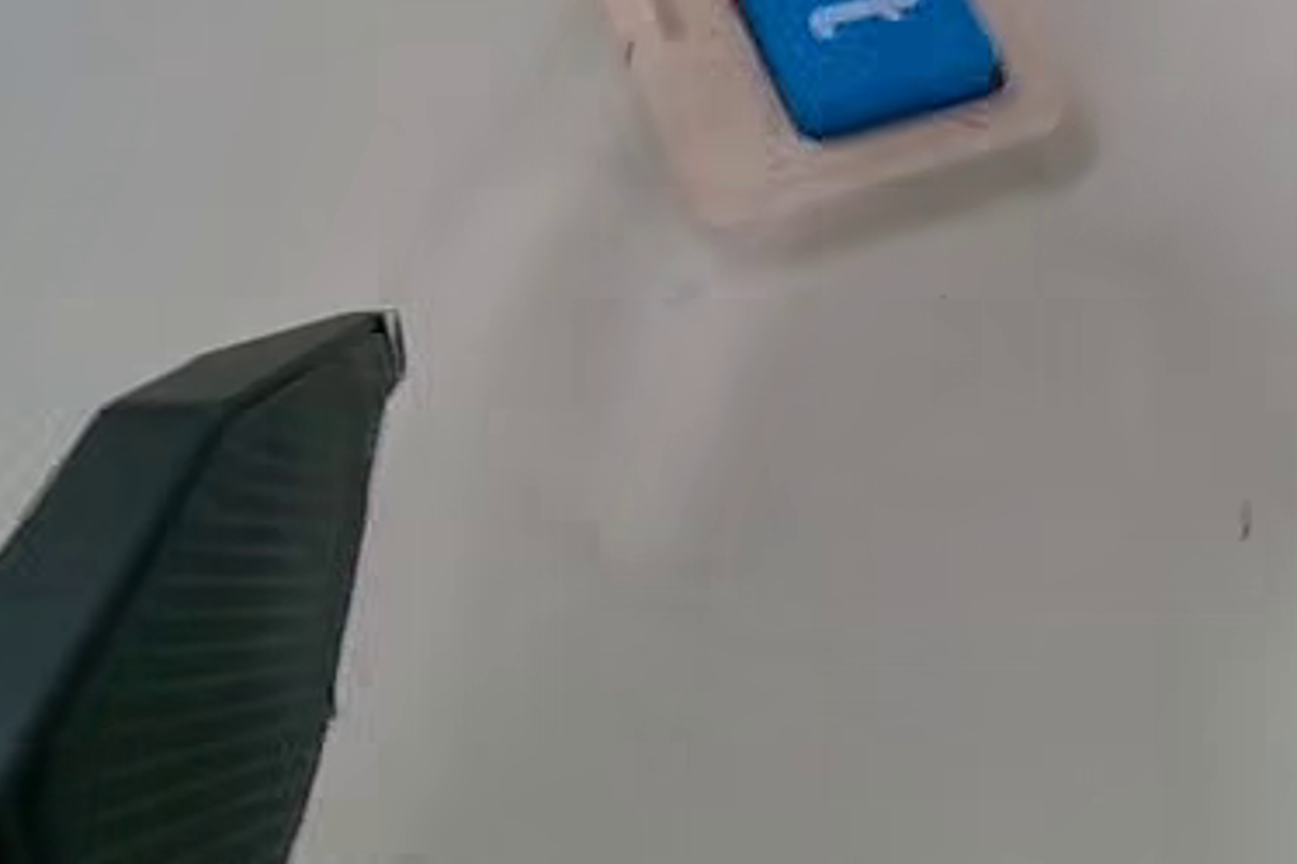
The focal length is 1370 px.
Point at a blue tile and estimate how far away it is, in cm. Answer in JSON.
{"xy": [865, 26], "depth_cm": 19.4}
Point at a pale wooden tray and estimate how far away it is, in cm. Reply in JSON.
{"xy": [764, 182], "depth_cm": 18.5}
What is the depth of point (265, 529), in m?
0.077
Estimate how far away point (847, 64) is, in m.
0.190
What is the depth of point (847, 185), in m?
0.185
